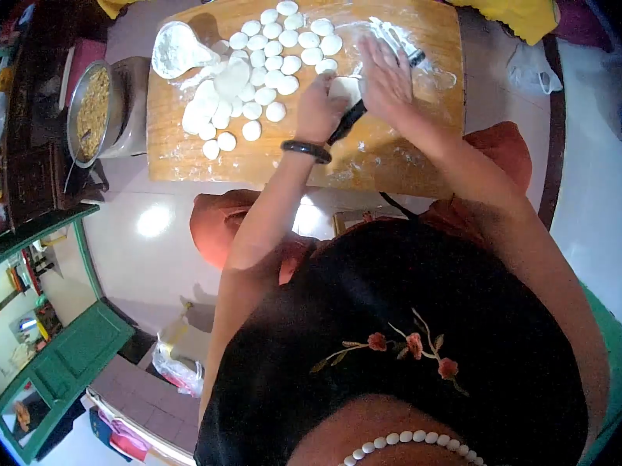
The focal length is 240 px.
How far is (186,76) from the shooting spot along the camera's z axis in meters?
0.395

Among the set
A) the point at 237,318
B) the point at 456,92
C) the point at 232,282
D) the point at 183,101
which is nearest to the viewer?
the point at 237,318

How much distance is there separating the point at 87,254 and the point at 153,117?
179.3 centimetres

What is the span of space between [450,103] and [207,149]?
0.508 meters

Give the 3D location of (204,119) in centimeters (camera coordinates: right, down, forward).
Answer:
(-22.2, -23.8, 42.7)

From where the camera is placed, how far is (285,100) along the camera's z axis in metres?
0.403

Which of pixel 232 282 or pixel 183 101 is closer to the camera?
pixel 232 282

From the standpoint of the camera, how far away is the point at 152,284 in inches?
54.48

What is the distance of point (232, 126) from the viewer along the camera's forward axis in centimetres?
43.1

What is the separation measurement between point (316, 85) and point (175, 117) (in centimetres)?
33.4

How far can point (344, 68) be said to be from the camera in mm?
366

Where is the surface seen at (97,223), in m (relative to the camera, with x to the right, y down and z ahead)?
(-1.561, -0.072, 1.240)

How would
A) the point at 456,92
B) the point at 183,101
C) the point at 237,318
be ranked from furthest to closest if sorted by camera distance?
the point at 183,101 > the point at 456,92 > the point at 237,318

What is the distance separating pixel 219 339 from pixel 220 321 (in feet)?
0.093

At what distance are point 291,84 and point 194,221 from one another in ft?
1.151

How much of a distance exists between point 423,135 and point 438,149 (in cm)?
3.3

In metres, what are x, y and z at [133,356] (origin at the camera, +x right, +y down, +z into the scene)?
(-1.250, 0.883, 1.191)

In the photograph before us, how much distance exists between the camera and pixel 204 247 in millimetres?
463

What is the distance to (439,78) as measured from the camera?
344 mm

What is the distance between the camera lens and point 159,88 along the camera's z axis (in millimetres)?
411

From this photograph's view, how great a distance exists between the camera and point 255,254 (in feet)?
1.003

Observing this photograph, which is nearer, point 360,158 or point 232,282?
point 232,282

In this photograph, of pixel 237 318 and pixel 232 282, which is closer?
pixel 237 318
